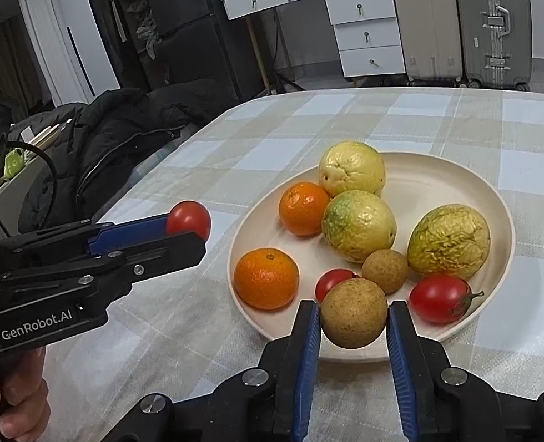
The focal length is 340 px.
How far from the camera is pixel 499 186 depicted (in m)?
0.24

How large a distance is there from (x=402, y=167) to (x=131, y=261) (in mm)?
226

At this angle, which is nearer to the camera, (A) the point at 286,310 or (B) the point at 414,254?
(B) the point at 414,254

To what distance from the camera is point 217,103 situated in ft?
3.23

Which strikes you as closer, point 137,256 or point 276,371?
point 276,371

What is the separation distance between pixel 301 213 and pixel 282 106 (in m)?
0.35

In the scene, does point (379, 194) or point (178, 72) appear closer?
point (379, 194)

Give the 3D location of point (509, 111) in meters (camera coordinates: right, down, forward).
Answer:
(0.285, -0.142, 0.329)

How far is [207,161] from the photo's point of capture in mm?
464

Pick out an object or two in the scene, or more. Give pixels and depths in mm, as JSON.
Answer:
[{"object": "cream plate", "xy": [496, 201], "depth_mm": 194}, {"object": "dark coat", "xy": [125, 140], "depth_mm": 773}, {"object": "brown longan", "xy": [353, 312], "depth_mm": 107}]

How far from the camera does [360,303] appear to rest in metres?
0.11

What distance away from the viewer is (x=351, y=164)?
0.24m

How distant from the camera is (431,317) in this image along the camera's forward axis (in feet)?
0.53

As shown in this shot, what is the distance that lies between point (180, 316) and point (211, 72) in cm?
214.3

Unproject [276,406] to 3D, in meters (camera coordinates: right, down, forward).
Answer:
(-0.001, 0.043, 0.071)

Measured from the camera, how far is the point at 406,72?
1.53 m

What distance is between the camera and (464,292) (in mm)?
153

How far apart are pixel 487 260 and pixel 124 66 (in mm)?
3120
